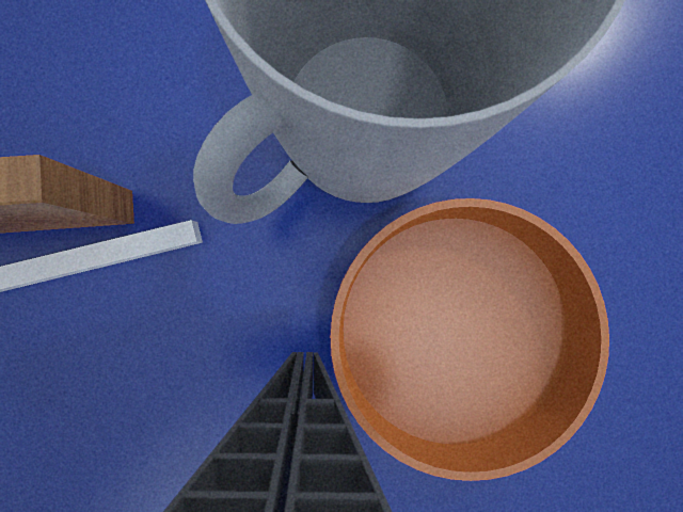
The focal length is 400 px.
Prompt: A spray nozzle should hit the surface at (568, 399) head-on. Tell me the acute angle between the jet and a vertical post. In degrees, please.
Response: roughly 85 deg

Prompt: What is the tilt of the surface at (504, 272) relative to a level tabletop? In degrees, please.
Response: roughly 0 deg

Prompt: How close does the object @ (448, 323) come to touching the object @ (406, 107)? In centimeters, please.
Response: roughly 0.8 centimetres

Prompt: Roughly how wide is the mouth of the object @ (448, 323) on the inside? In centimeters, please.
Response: roughly 11.1 centimetres

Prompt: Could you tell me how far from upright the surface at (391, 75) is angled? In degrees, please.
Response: roughly 90 deg

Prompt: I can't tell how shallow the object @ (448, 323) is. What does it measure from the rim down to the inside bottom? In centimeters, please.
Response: roughly 2.1 centimetres

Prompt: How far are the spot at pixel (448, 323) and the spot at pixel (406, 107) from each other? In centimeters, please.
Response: roughly 10.5 centimetres

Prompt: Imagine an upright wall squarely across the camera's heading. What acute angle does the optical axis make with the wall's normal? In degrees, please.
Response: roughly 88 deg

